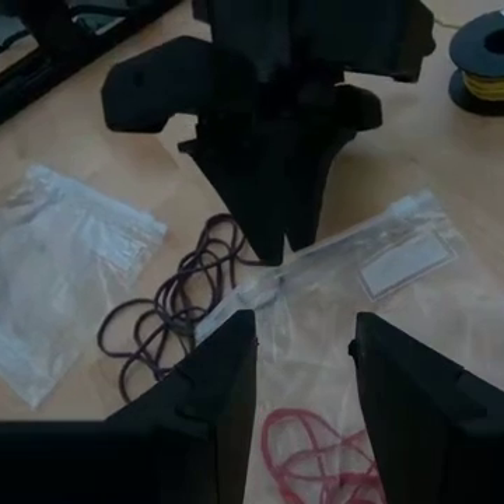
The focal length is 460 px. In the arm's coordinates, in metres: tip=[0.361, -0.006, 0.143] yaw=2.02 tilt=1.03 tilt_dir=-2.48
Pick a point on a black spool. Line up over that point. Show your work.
Black spool: pixel (496, 51)
Spot straight below the gripper: (381, 459)
Error right in the image ≈ 0.118 m
Error up in the image ≈ 0.233 m
Image right, in the arm's axes = (cos(yaw), sin(yaw)) = (cos(2.02), sin(2.02)) = (-0.434, 0.901)
Image up, in the arm's axes = (-sin(yaw), cos(yaw)) = (-0.901, -0.434)
Move = error right × image right + error up × image up = 0.118 × (-0.434, 0.901) + 0.233 × (-0.901, -0.434) = (-0.261, 0.005) m
New position = tip + move = (0.361, -0.006) + (-0.261, 0.005) = (0.100, -0.001) m
Distance to move = √((-0.261)² + 0.005²) = 0.261 m
Lined up to begin with (within 0.02 m)? 0.261 ≥ 0.02, so no
